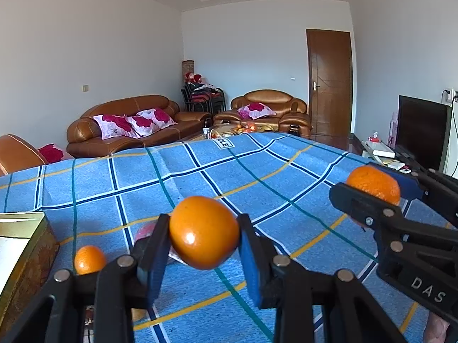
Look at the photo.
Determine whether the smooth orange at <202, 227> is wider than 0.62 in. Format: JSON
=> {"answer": true}
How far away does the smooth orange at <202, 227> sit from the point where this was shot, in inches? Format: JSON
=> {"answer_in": 3.7}
